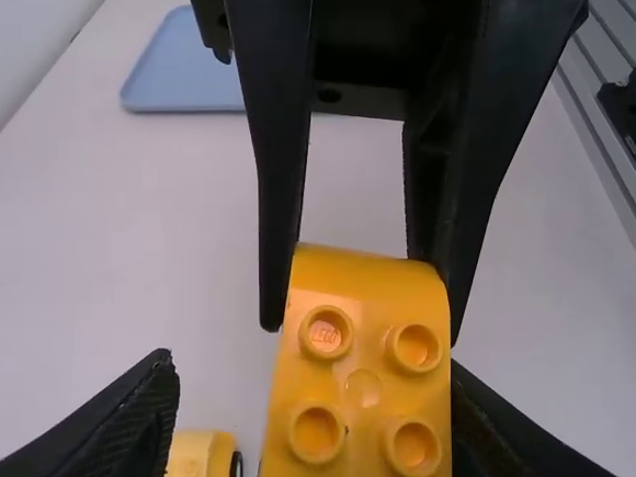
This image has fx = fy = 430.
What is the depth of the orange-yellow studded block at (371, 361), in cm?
8.0
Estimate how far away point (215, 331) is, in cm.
33.6
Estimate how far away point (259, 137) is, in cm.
8.5
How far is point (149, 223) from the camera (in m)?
0.410
